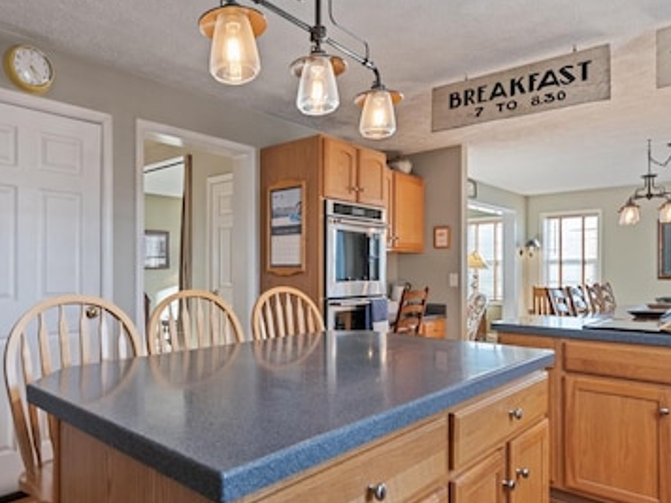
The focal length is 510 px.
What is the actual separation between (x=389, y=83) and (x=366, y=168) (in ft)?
2.62

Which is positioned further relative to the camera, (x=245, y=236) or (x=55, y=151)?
(x=245, y=236)

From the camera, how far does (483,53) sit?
2997 millimetres

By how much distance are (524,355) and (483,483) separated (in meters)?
0.45

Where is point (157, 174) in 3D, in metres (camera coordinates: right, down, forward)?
(-2.04, -0.87, 5.57)

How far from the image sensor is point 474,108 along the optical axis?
2952mm

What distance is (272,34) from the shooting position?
2620 millimetres

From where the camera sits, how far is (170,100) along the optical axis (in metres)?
3.18

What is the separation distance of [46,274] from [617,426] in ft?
9.23

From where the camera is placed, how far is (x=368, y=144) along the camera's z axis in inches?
200

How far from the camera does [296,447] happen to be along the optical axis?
746 millimetres

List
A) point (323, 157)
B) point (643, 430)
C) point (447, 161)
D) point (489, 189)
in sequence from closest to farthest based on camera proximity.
point (643, 430) < point (323, 157) < point (447, 161) < point (489, 189)

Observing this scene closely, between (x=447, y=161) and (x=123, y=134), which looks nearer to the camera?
(x=123, y=134)

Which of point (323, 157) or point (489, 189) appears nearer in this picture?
point (323, 157)

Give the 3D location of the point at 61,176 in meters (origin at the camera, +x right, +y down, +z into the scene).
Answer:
(-1.49, -0.41, 2.59)

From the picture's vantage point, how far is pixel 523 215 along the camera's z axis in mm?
8851

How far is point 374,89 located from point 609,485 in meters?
2.00

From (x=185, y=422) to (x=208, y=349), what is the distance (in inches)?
34.0

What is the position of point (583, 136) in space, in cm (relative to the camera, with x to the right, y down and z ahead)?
(220, -103, 503)

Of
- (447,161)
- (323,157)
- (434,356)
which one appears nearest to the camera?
(434,356)

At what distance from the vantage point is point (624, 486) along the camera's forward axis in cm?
234

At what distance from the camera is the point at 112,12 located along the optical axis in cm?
228

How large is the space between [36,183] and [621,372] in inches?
114
